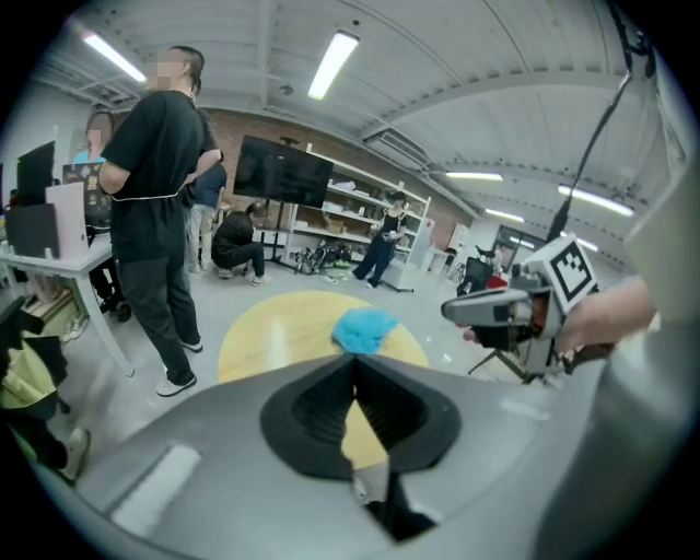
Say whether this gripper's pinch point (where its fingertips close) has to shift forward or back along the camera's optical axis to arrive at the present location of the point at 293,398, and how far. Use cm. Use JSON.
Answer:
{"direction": "back", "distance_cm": 5.6}

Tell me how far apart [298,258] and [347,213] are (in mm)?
1257

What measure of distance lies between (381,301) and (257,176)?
2.458 meters

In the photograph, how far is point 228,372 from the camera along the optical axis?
271 mm

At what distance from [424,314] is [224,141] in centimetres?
451.3

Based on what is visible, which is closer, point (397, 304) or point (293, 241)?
point (397, 304)

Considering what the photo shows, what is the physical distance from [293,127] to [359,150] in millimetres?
1461

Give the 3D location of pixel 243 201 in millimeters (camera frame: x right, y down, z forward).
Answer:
(-2052, -1331, 2652)

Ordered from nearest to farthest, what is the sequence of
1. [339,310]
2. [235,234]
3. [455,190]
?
[339,310] < [235,234] < [455,190]

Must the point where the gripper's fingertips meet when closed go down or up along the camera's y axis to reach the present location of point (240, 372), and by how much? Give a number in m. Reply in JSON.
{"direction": "down", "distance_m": 0.164}

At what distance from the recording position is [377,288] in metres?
2.756

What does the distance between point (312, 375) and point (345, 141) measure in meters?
4.058

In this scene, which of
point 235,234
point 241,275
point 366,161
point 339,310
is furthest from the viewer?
point 366,161

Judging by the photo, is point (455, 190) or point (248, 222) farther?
point (455, 190)

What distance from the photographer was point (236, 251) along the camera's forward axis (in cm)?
151.4

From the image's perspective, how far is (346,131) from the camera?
9.231 ft

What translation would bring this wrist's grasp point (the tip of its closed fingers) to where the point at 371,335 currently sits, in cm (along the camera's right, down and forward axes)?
(4.3, 11.3, 30.6)

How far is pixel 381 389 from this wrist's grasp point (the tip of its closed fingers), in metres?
0.035

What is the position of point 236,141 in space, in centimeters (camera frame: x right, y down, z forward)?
(-208.5, -236.7, 214.7)

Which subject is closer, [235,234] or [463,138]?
[235,234]

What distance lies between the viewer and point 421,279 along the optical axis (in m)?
4.006

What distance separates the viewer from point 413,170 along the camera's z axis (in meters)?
3.706

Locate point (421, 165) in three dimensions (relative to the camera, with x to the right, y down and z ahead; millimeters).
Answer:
(1578, -2421, 3206)

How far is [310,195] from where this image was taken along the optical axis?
89.42 inches

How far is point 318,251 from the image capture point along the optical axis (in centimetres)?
268.0

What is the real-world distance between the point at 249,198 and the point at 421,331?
11.782 feet

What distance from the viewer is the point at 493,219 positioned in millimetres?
4646
